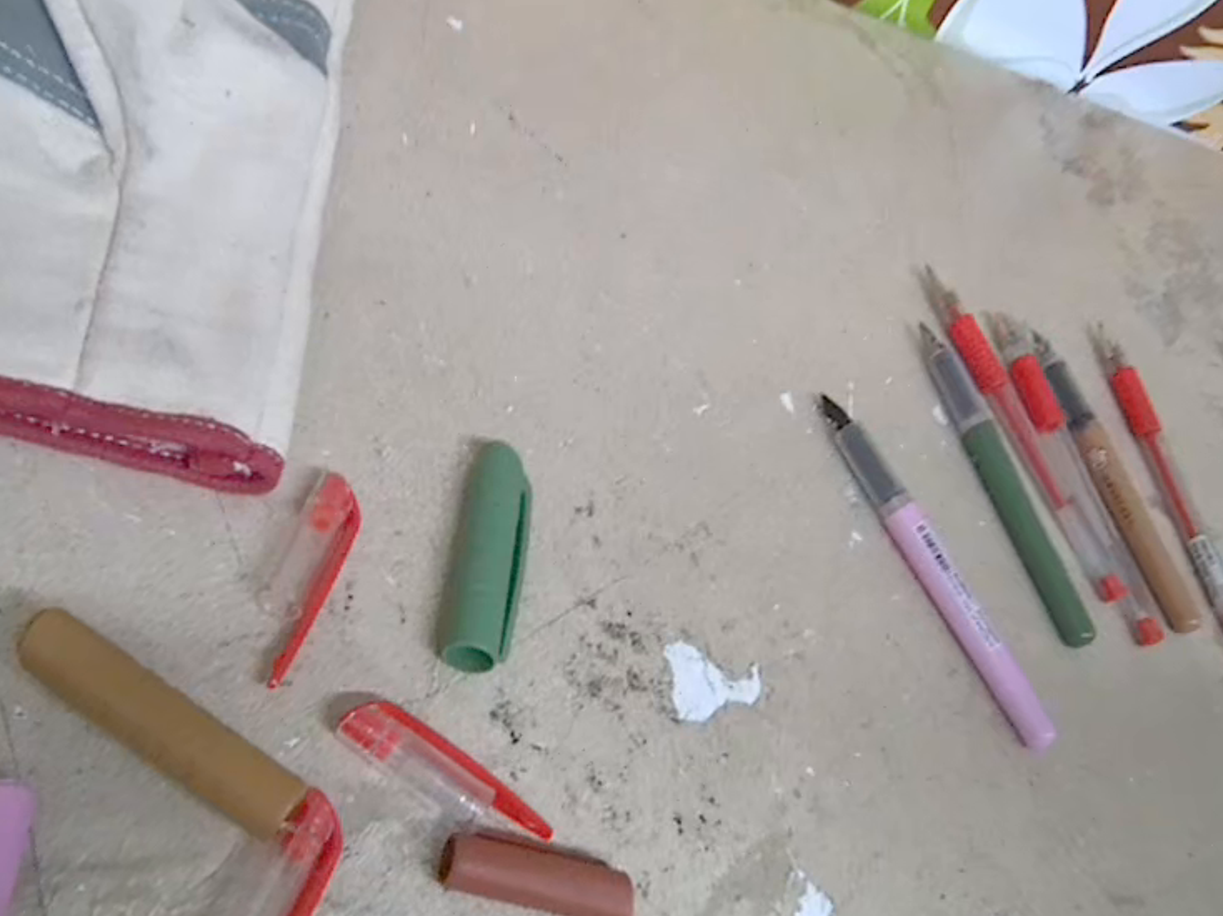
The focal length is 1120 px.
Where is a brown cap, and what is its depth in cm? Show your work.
Position in the image: (499, 868)
Edge pixels: (445, 855), (631, 899)
Apparent span = sqrt((631 - 445)^2 + (899 - 855)^2) = 191 px
Physical span ≈ 4.2 cm
Depth = focal length * physical span / apparent span = 1120 * 4.2 / 191 = 24.6 cm
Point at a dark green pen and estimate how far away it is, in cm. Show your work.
Position in the image: (977, 425)
Edge pixels: (925, 325), (1084, 644)
Apparent span = sqrt((1084 - 925)^2 + (644 - 325)^2) = 356 px
Physical span ≈ 12.2 cm
Depth = focal length * physical span / apparent span = 1120 * 12.2 / 356 = 38.4 cm
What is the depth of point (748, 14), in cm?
48.1
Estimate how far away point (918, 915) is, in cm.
29.2
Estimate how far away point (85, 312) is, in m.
0.247
